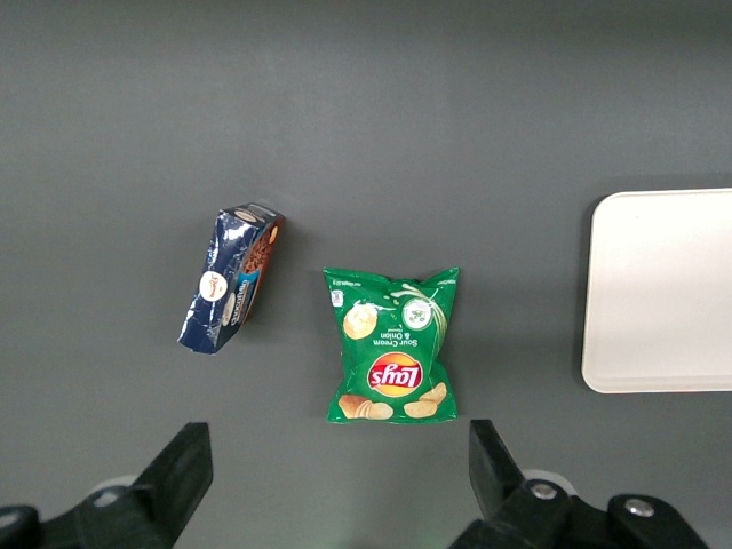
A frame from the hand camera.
From the camera, how far is the point at (x=23, y=153), in centimetres?
Around 52.8 centimeters.

From the camera, how far is the point at (x=175, y=271), in centimetres?
Around 55.6 centimeters.

From the camera, how far is the point at (x=72, y=392), in centimetres?
Around 59.5 centimeters.

From the camera, how far is the point at (x=391, y=141), in centimetres?
Around 52.3 centimeters.

From the camera, how far is the point at (x=371, y=156), in centimetres?
Around 52.7 centimeters.

